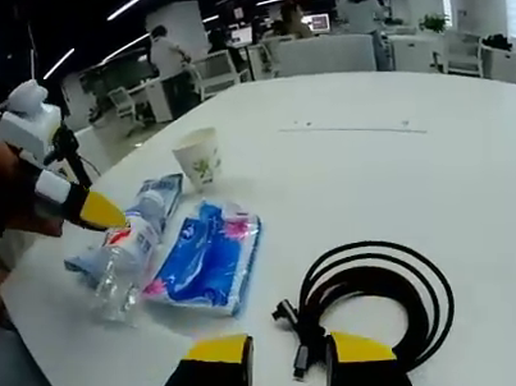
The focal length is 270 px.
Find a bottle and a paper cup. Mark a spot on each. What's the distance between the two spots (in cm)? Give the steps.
Bottle: pixel (131, 247), depth ≈ 25.3 cm
Paper cup: pixel (196, 151), depth ≈ 35.3 cm
Offset in the image plane ≈ 12.9 cm
Depth offset = 35.3 − 25.3 = 10.0 cm
Distance = √(offset in the image plane² + depth offset²) = √(12.9² + 10.0²) = 16.3 cm
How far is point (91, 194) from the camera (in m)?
0.20
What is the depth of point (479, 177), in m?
0.30
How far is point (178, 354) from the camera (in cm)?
19.9
